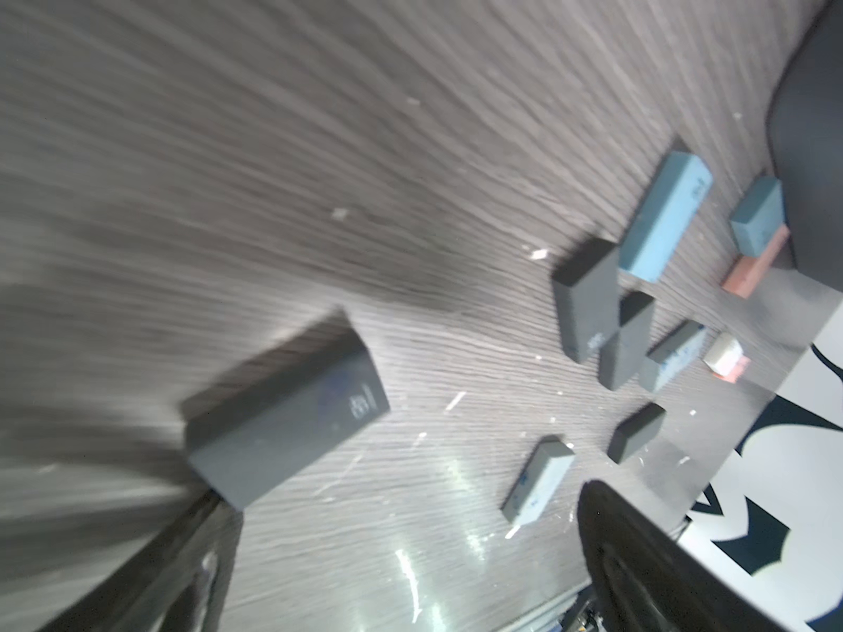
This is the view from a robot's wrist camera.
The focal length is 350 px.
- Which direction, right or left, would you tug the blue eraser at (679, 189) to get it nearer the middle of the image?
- Left.
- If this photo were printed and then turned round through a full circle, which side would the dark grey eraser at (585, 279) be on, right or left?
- Right.
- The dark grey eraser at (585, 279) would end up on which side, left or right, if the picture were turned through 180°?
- Left.
